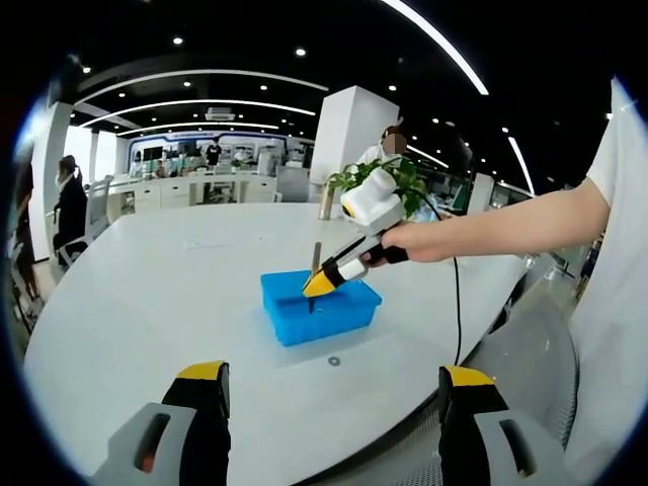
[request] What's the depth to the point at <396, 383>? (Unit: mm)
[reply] 245 mm
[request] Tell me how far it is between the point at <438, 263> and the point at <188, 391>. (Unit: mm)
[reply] 757 mm
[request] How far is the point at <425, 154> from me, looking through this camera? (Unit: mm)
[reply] 4275 mm
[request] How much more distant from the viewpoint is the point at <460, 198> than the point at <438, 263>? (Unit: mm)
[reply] 999 mm
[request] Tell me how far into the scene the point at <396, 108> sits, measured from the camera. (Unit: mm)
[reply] 2707 mm
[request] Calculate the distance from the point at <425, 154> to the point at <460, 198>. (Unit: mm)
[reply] 3388 mm
